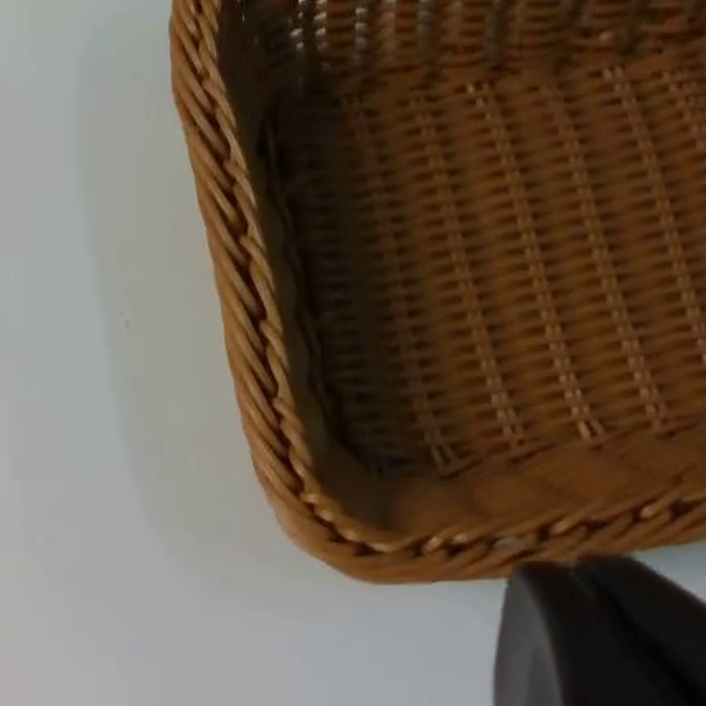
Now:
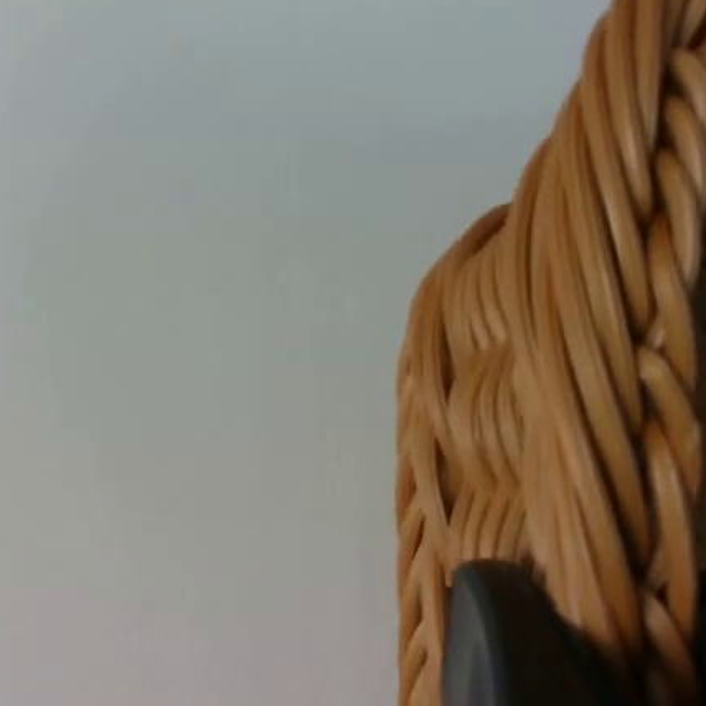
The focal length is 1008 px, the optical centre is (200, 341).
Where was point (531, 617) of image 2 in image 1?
on the gripper
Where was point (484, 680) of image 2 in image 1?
on the gripper
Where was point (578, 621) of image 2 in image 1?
on the gripper
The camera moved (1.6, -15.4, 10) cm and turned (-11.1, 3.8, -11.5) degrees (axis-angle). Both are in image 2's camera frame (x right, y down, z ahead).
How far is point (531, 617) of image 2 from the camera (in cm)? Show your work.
In image 1: it moves with the camera, so can't triangulate
Estimated depth ≈ 10.0 cm
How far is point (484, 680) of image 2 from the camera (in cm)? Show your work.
In image 1: it moves with the camera, so can't triangulate
Estimated depth ≈ 10.1 cm
